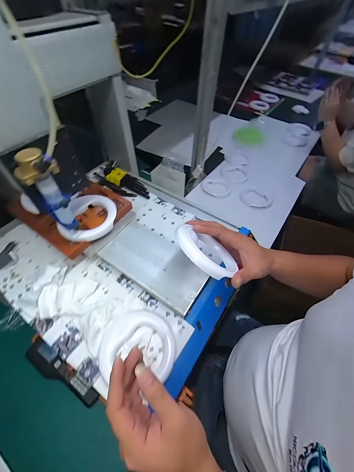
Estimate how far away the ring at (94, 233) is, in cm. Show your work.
Edges: (56, 221), (114, 221)
Physical span ≈ 13.2 cm
Span in pixels = 114 - 56 = 58 px
Focal length ≈ 200 px
Distance from the camera = focal length · physical span / span in pixels = 200 · 13.2 / 58 = 45.5 cm
